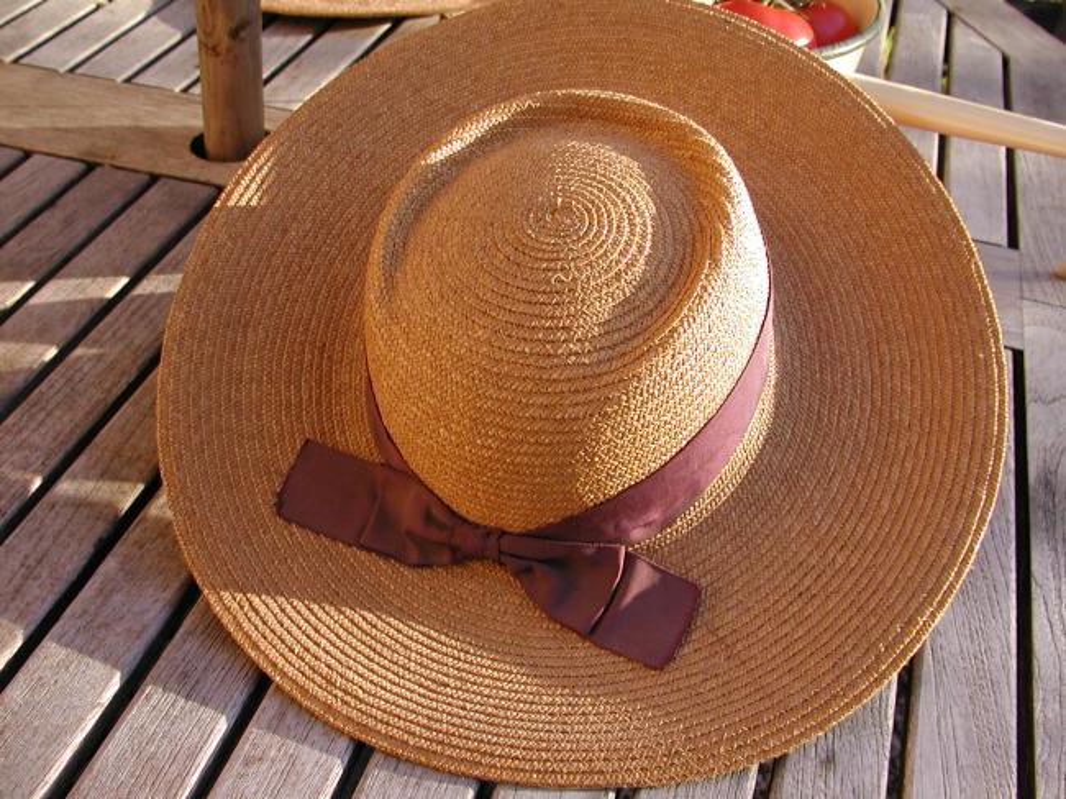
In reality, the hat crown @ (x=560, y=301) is 18.0 cm wide.
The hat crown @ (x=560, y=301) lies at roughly 72.5 cm from the camera.
